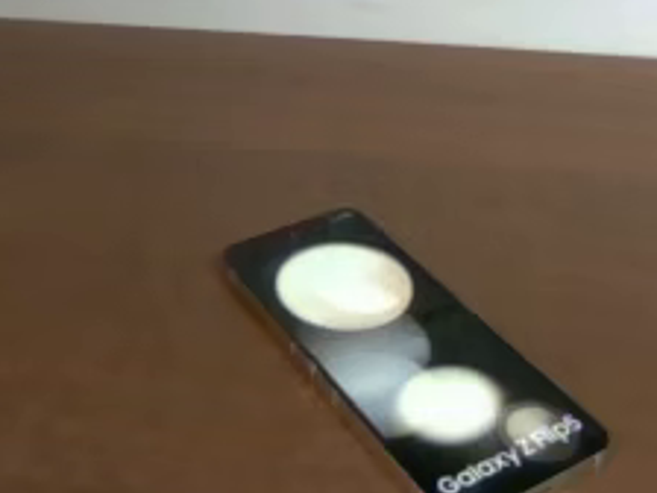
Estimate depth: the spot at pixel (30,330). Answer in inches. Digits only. 15.1
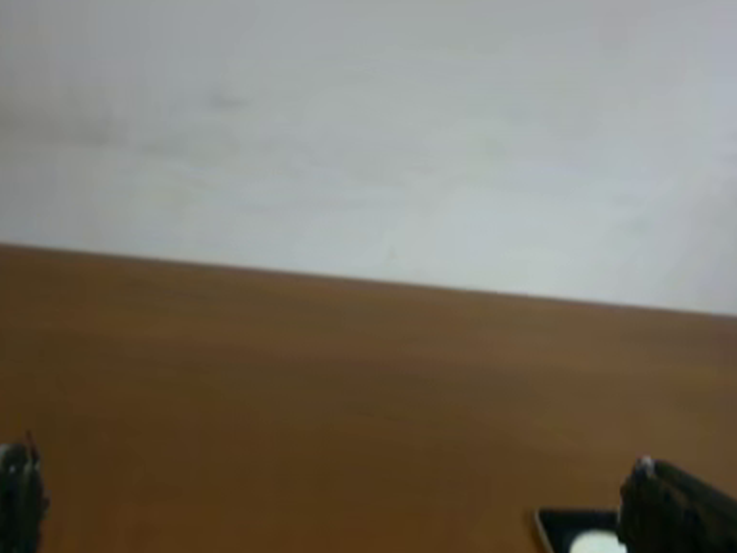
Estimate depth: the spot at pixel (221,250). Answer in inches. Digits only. 25.3
